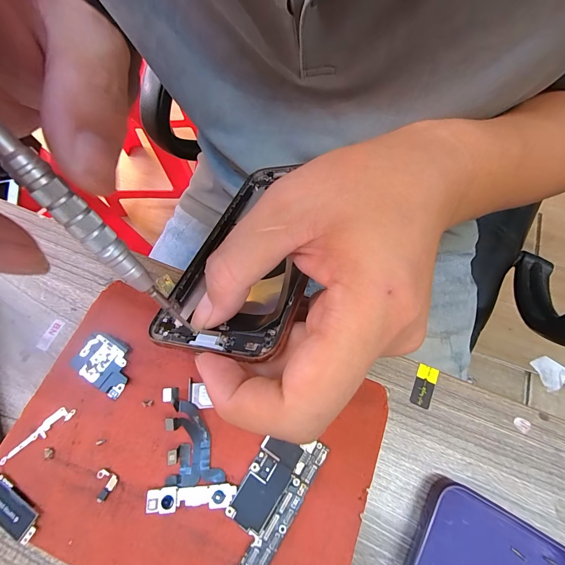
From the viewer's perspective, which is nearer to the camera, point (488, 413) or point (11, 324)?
point (488, 413)

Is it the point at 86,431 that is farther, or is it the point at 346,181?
the point at 86,431

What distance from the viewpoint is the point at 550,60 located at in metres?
0.166

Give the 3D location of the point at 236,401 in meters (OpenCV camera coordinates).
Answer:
(-0.016, 0.041, 0.108)

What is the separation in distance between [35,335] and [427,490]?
0.251 meters

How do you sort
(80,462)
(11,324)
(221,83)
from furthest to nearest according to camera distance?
1. (221,83)
2. (11,324)
3. (80,462)

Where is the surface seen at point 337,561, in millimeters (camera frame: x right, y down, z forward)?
(22, 112, 128)

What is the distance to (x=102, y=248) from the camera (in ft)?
0.351

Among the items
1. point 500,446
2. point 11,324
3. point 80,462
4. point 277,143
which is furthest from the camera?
point 277,143

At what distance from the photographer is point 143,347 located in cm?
16.2

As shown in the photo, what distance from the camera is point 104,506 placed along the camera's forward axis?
136 millimetres

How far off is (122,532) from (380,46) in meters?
0.289

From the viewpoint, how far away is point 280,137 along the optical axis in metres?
0.280

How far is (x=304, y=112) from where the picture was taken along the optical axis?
0.261 m

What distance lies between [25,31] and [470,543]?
0.280 m

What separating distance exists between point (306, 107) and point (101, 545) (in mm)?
296

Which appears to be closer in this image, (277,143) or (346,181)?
(346,181)

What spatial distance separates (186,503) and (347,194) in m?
0.143

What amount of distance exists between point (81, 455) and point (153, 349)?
0.177ft

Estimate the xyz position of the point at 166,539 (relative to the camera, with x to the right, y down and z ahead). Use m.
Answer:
(-0.048, 0.106, 0.131)

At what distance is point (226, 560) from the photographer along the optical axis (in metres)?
0.128

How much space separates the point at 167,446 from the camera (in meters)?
0.145

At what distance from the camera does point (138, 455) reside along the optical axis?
0.143 meters
